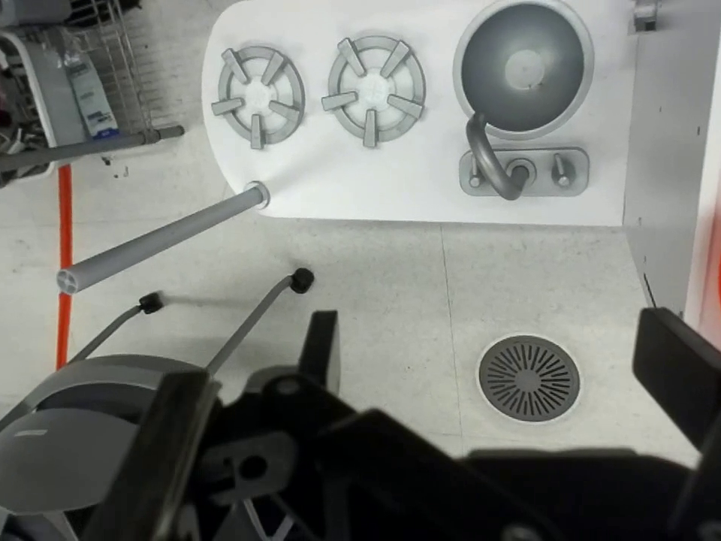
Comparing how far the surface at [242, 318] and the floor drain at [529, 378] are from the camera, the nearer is the floor drain at [529, 378].
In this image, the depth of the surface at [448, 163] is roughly 2.4 feet.
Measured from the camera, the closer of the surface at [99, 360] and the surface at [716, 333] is the surface at [716, 333].
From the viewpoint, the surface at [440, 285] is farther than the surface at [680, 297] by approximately 3.2 feet.
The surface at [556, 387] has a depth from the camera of 4.2 feet.
